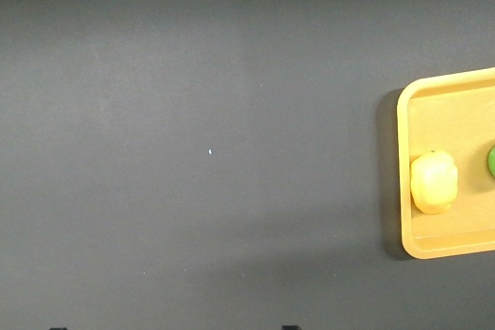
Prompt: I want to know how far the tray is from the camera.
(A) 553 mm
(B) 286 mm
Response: (A) 553 mm

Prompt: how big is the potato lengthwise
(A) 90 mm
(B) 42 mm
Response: (A) 90 mm

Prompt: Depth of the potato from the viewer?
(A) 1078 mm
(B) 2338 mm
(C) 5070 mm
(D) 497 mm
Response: (D) 497 mm

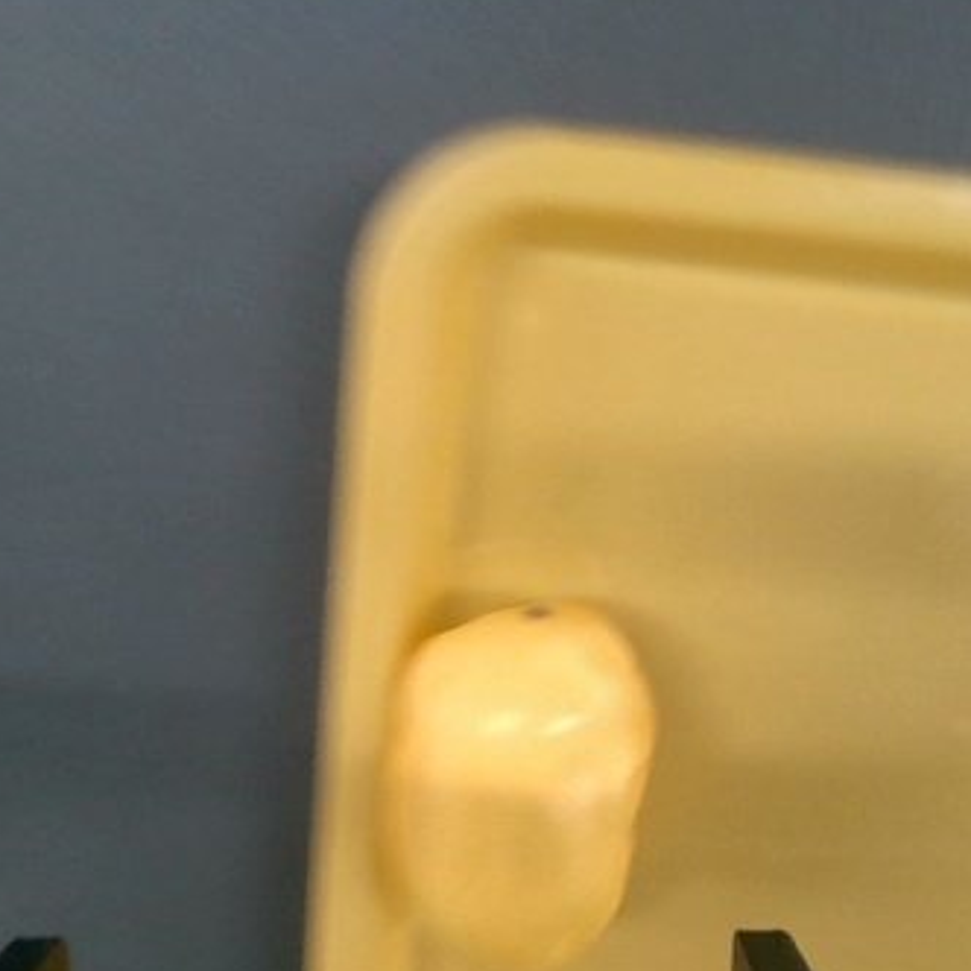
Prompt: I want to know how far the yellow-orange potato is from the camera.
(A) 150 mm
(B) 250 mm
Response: (B) 250 mm

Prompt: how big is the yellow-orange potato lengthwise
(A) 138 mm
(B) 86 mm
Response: (B) 86 mm

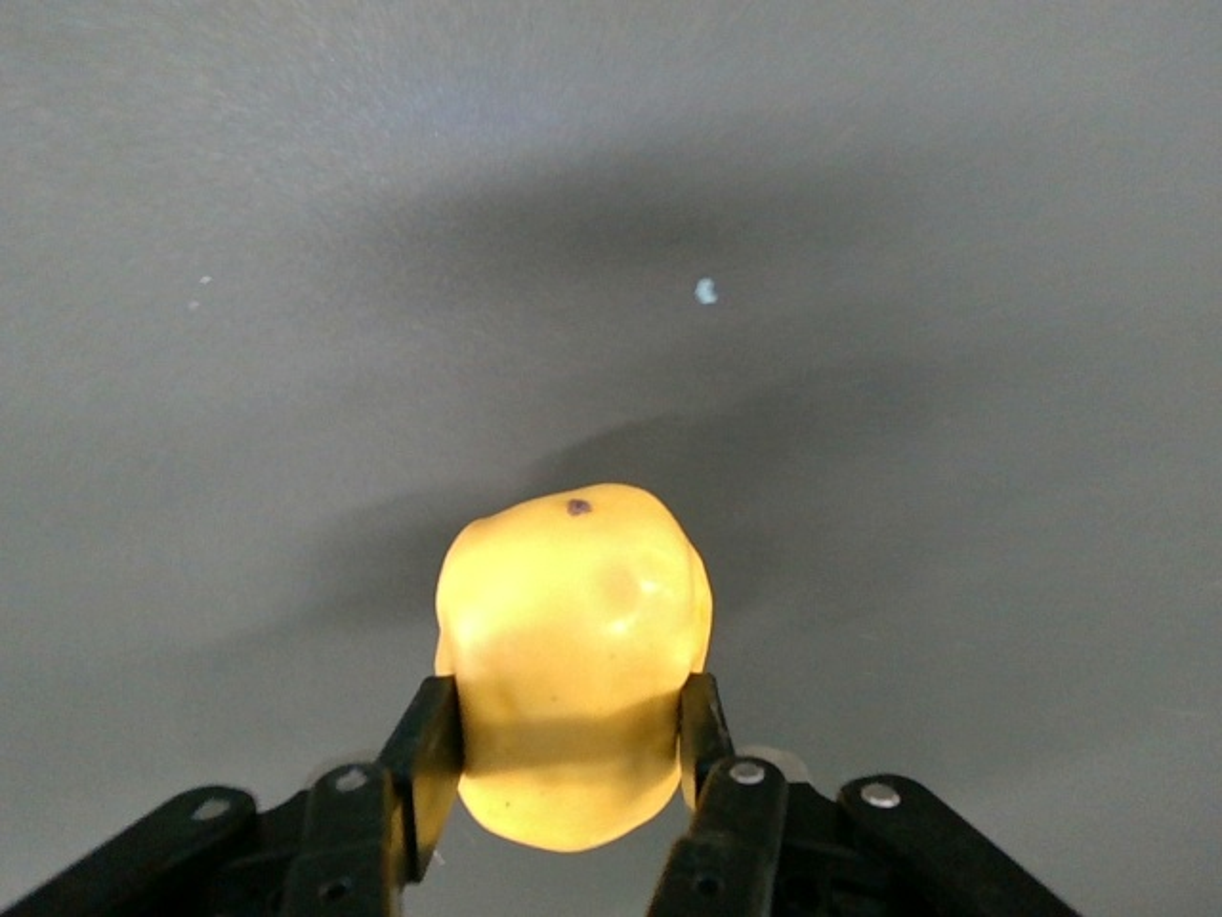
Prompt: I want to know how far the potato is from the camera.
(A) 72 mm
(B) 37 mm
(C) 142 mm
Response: (C) 142 mm

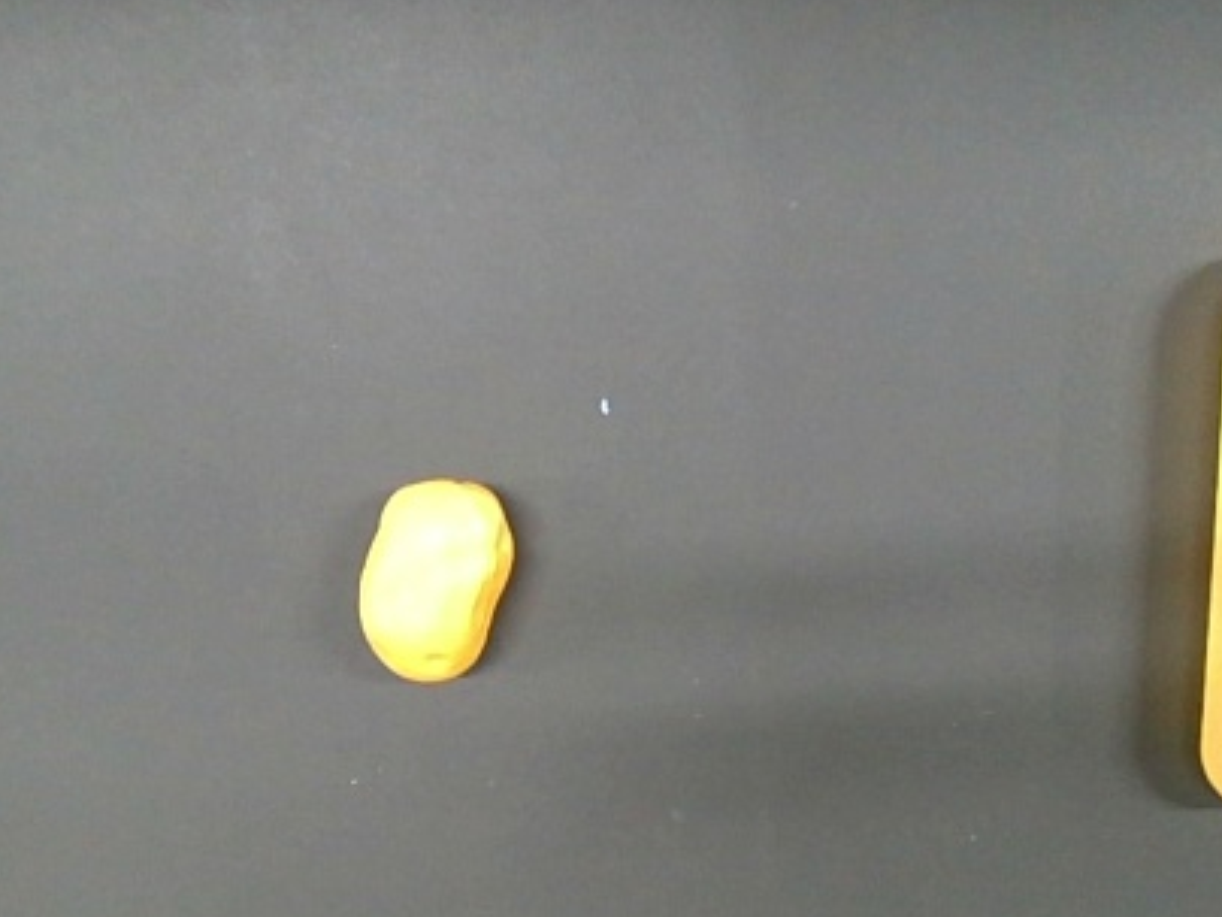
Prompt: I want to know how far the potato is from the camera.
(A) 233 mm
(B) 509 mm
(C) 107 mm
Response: (B) 509 mm

